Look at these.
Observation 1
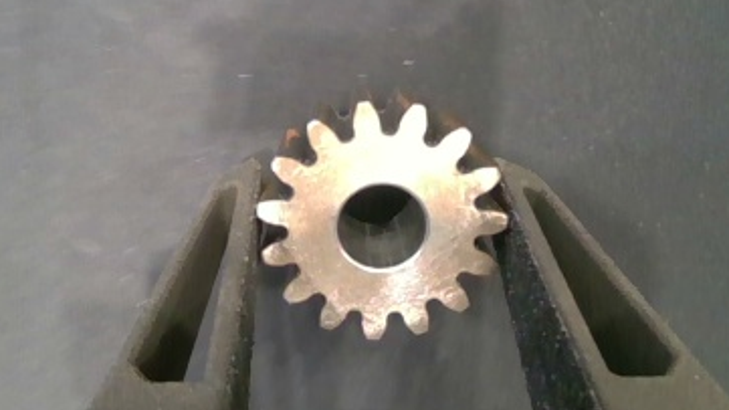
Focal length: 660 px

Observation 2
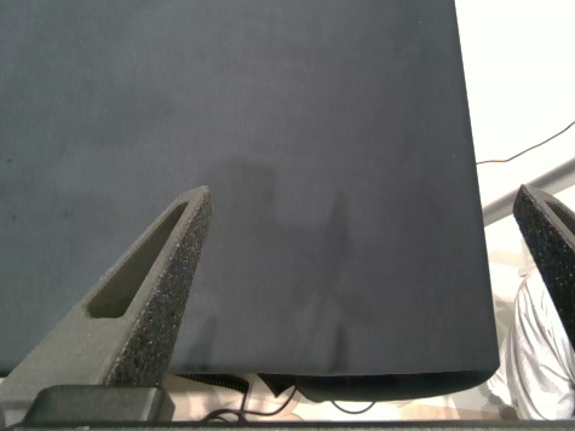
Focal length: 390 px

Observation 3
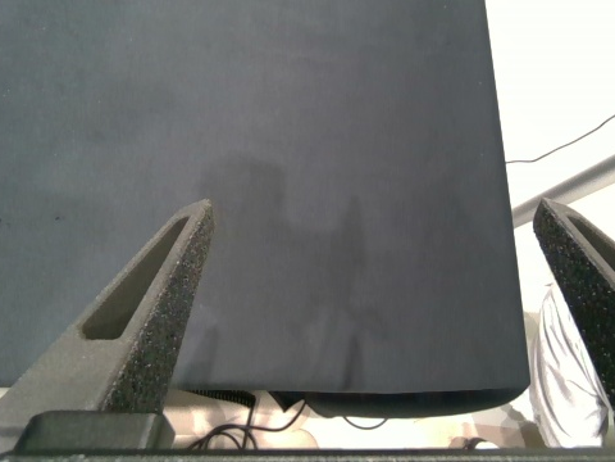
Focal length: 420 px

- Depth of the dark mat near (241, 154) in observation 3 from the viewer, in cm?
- 33.6 centimetres.
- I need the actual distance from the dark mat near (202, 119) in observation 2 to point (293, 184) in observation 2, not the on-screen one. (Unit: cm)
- 9.9 centimetres.
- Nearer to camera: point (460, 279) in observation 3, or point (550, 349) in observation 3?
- Point (460, 279) in observation 3.
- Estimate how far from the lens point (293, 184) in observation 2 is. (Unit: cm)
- 35.2 centimetres.
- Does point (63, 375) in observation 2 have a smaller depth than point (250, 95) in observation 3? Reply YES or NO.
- YES.
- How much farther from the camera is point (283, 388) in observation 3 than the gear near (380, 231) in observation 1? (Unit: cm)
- 16.7 centimetres.
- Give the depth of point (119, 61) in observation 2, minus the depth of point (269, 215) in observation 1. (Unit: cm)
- 24.8 centimetres.
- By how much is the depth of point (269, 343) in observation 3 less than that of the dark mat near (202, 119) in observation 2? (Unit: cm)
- 5.7 centimetres.
